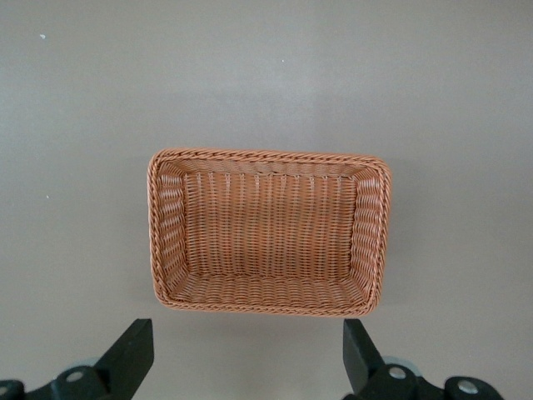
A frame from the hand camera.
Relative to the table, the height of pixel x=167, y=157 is 6 cm.
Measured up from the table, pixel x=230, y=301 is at 5 cm.
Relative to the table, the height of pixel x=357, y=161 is 6 cm.
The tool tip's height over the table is 37 cm.
